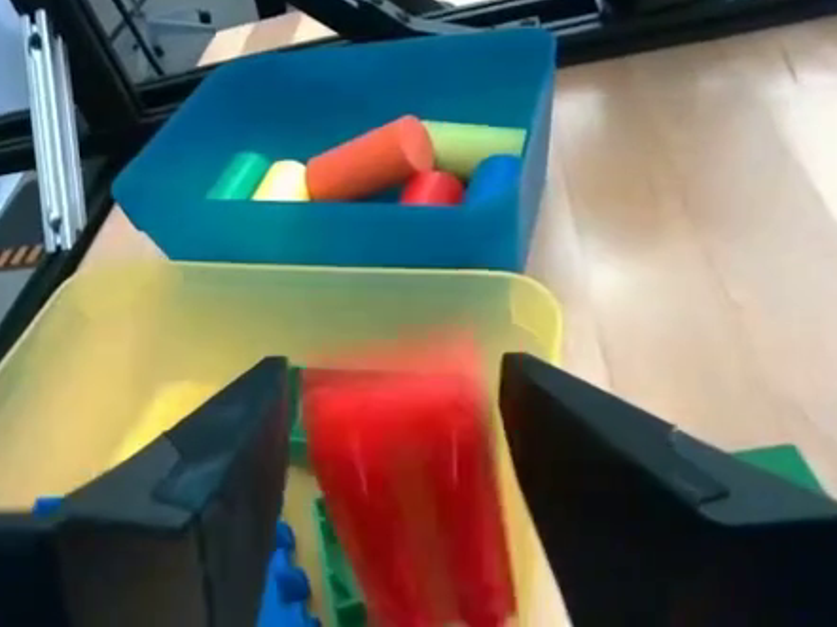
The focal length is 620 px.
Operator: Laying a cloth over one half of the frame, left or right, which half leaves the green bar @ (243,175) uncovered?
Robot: right
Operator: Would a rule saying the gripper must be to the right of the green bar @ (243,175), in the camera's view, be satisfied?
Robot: yes
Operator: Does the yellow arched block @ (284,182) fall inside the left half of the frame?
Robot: yes
